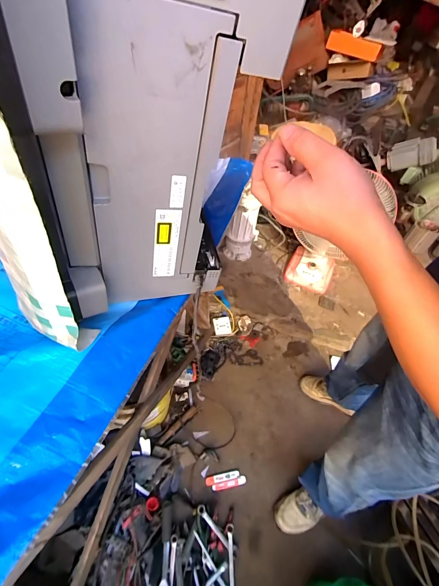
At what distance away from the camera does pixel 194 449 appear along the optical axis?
3.384ft

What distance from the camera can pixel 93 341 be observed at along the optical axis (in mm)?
364

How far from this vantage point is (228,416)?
111.3 centimetres

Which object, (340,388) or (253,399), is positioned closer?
(340,388)

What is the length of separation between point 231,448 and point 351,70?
2.592 meters

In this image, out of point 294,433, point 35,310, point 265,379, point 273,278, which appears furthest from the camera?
point 273,278

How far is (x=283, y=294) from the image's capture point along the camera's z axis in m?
1.504

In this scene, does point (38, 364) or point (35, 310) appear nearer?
point (35, 310)

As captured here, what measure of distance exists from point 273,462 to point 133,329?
1004 millimetres

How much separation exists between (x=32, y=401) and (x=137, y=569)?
2.645ft

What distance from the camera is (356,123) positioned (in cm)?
219.3

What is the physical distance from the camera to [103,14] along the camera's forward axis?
20.1 centimetres

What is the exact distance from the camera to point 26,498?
0.267 meters

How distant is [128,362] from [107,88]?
0.295m

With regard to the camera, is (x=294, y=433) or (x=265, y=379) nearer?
(x=294, y=433)

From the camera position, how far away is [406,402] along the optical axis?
48.3cm

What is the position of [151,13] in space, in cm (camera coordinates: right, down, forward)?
(-4.9, -19.9, 20.7)

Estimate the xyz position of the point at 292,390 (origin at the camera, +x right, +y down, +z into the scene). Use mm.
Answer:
(308, 415, 1218)

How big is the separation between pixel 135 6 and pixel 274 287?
1.386 meters

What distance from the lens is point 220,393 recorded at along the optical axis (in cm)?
117.8

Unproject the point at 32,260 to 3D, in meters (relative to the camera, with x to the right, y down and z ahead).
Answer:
(-0.160, -0.027, 0.240)

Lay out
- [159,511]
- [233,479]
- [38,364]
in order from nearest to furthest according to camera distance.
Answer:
1. [38,364]
2. [159,511]
3. [233,479]

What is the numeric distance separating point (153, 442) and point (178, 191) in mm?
964
